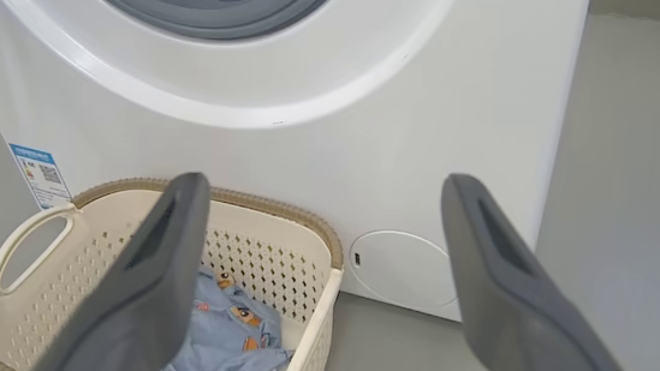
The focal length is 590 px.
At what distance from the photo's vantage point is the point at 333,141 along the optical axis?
475 millimetres

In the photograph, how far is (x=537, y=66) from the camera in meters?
0.370

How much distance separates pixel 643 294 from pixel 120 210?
1.703 feet

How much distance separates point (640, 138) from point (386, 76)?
521 millimetres

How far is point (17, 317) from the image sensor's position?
1.679 feet

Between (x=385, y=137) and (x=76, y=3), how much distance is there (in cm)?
28.8

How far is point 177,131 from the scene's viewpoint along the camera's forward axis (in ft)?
1.751

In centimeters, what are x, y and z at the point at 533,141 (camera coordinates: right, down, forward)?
(13.6, -3.1, 40.9)

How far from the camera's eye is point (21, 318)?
0.515 meters

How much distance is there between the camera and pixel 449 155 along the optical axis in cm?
44.3

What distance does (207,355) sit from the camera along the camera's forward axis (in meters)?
0.486

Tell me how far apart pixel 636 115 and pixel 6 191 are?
85.1 centimetres

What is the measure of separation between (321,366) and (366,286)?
0.392ft

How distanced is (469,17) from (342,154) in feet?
0.531

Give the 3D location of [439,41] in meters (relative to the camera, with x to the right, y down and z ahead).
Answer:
(0.070, -0.093, 0.381)

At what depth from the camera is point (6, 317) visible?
0.499 metres

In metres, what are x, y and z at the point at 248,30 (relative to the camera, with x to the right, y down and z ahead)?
(-0.064, -0.120, 0.450)

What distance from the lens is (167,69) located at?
507mm
